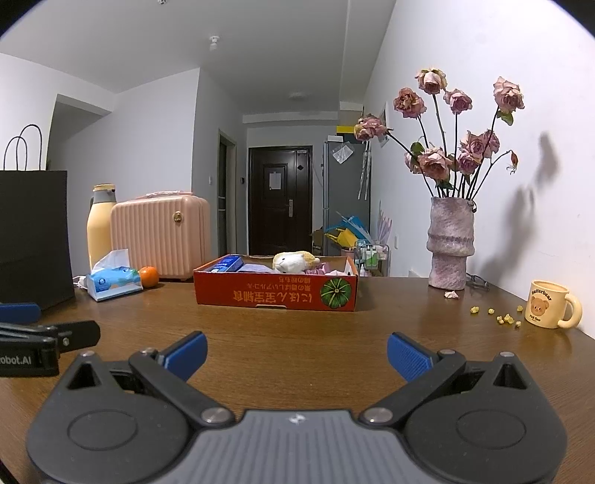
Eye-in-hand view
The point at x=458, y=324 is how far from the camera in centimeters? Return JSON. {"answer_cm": 43.4}
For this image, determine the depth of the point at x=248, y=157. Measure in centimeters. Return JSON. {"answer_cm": 479.6}
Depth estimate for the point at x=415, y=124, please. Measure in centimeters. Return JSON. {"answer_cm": 139.8}
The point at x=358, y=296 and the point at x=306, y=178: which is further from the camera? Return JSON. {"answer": "point at x=306, y=178"}
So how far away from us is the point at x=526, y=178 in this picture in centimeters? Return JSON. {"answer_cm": 51.7}
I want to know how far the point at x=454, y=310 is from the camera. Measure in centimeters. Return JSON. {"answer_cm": 50.7}
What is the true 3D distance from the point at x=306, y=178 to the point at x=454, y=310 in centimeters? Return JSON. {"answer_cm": 463.0}
